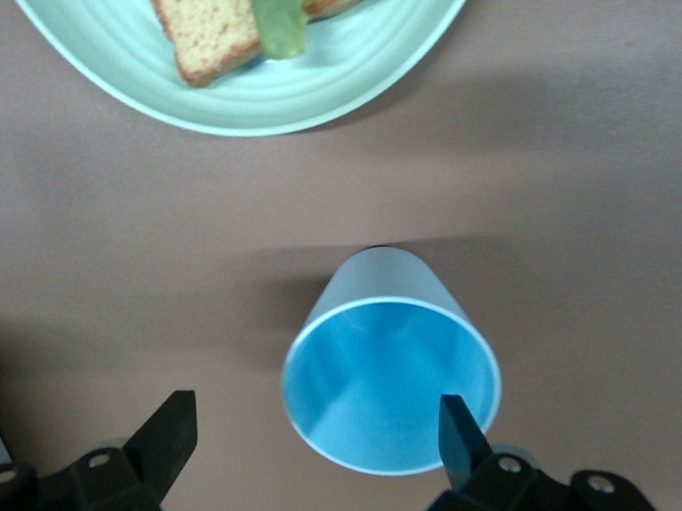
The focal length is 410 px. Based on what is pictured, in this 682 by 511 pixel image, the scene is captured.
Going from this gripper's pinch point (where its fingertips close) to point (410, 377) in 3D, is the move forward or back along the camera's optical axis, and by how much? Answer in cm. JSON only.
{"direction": "forward", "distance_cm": 3.9}

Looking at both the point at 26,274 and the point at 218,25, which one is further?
the point at 26,274

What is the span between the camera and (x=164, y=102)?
175 millimetres

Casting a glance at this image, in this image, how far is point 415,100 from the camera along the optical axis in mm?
189

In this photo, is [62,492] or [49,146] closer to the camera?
[62,492]

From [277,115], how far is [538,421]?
0.227 meters

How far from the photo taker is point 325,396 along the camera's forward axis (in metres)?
0.178

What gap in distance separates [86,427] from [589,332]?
1.039 ft

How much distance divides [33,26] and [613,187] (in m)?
0.280

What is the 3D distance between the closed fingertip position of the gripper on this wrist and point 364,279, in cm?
5.8

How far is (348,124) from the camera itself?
7.65 inches

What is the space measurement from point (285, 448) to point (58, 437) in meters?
0.154

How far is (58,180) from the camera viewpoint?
21.3 centimetres

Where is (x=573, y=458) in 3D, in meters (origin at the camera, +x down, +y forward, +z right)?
(0.124, 0.255, 0.143)

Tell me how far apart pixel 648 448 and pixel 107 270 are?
33.6 cm

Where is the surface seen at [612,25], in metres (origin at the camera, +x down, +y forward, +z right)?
(-0.100, 0.173, 0.113)

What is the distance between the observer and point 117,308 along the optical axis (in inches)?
9.35

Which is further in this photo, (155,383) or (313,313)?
(155,383)

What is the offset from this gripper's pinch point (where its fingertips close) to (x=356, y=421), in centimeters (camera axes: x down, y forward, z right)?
(0.7, 1.3, 1.6)

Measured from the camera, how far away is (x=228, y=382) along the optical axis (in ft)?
0.824

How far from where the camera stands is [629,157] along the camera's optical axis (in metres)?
0.191

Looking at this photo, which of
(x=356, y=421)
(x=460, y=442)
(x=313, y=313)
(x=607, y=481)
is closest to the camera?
(x=607, y=481)

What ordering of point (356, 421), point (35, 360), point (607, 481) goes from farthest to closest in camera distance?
point (35, 360) > point (356, 421) > point (607, 481)

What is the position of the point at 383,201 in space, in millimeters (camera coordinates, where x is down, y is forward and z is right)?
(-29, 206, 19)

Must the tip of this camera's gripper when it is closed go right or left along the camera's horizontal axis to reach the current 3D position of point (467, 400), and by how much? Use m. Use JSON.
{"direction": "right", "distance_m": 0.061}

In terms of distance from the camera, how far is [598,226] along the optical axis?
0.204m

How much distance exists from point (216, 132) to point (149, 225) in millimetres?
77
